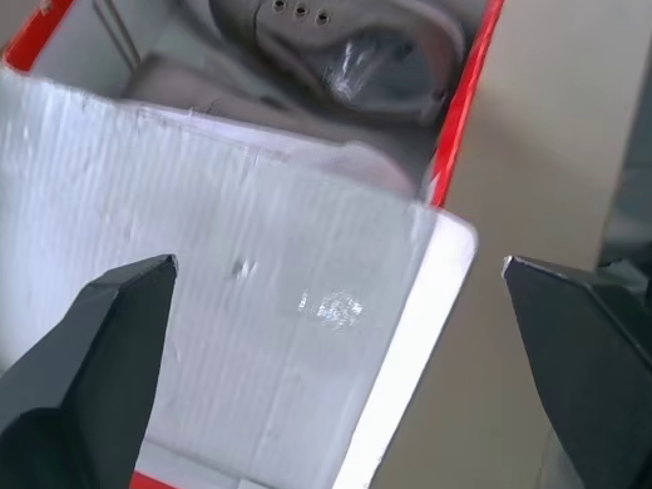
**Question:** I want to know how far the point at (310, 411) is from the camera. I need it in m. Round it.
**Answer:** 0.21

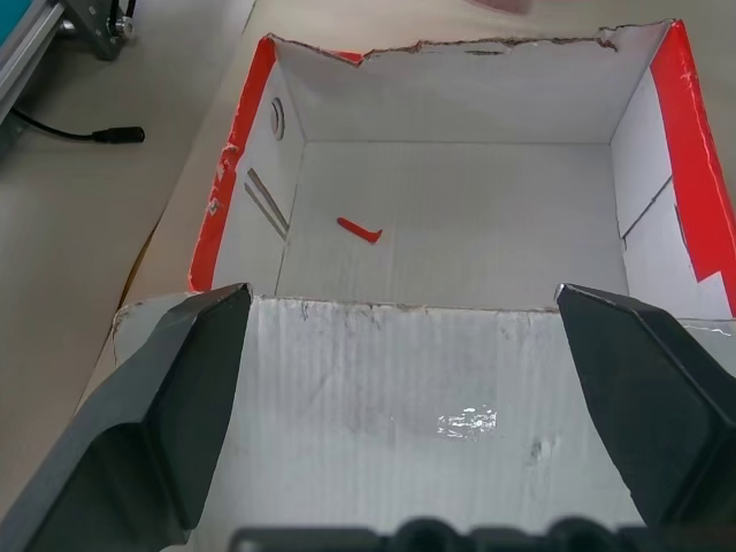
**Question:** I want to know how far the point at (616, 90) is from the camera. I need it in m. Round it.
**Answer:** 0.23

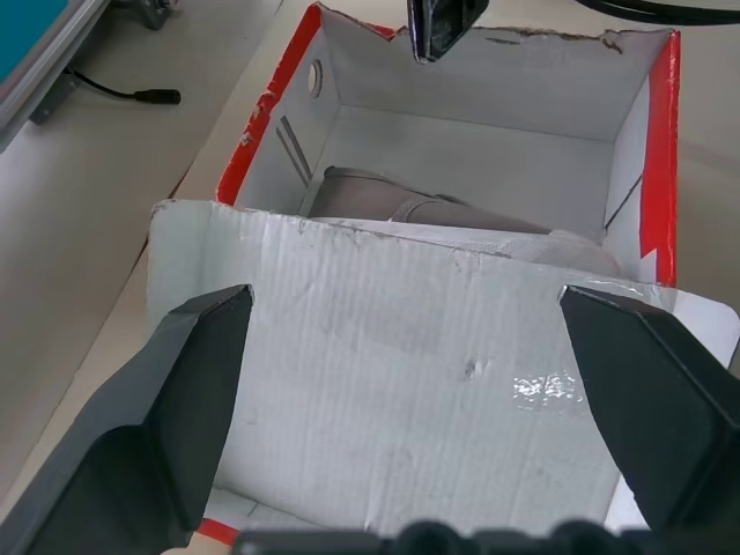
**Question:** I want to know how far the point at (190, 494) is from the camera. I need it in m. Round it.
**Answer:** 0.07

